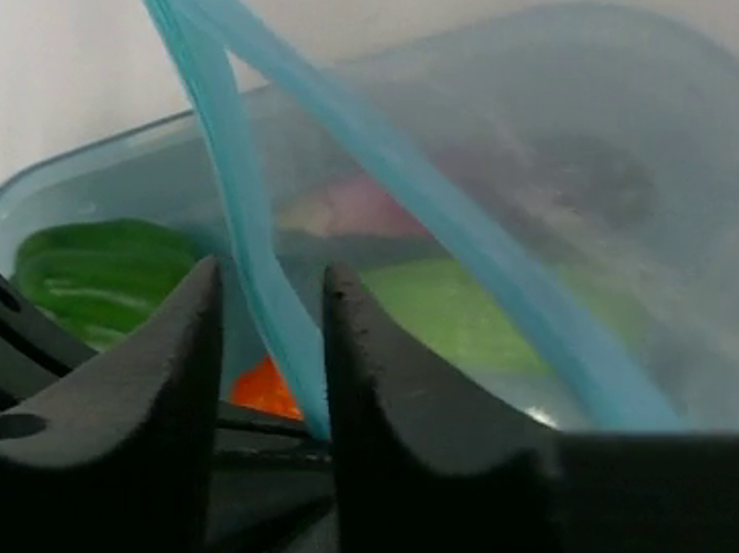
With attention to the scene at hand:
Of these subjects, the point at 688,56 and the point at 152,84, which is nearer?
the point at 688,56

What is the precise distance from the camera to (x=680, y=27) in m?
0.36

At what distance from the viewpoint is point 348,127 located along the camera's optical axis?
38.5 cm

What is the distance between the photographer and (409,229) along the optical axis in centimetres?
38.5

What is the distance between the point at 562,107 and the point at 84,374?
1.055 feet

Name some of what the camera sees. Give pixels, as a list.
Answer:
- zipper strip [231,176]

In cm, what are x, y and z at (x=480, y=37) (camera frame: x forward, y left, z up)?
(38.9, -5.3, 11.6)

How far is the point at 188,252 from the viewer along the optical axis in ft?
1.33

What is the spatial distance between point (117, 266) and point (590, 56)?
0.24 metres

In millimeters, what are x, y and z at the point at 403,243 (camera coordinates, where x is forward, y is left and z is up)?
(385, -15, 16)

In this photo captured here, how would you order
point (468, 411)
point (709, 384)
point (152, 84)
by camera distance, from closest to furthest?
1. point (468, 411)
2. point (709, 384)
3. point (152, 84)

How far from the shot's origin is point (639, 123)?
0.37m

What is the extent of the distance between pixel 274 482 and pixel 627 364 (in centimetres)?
23.2

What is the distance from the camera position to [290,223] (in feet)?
1.32

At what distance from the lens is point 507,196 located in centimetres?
38.2

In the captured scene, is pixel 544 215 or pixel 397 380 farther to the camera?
pixel 544 215

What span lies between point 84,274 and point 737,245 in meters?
0.29

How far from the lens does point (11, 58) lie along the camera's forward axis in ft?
1.54
